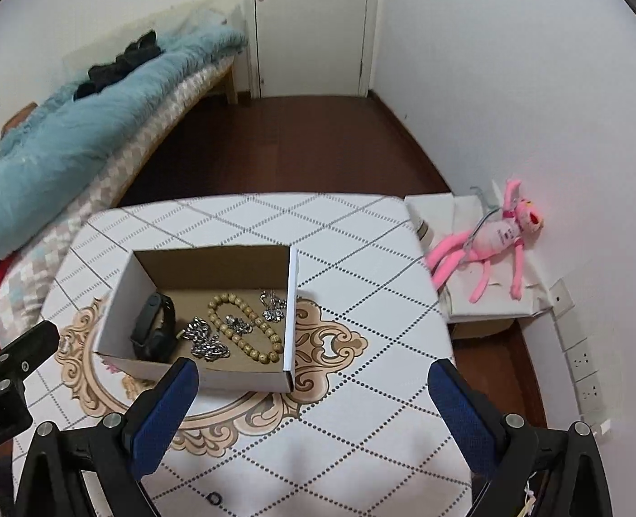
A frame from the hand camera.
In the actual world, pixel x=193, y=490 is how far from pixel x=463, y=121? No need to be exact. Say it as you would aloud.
Forty-eight inches.
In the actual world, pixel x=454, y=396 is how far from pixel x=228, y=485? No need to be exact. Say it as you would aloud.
Nine inches.
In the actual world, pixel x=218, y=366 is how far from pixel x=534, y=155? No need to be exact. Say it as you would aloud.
Thirty-four inches.
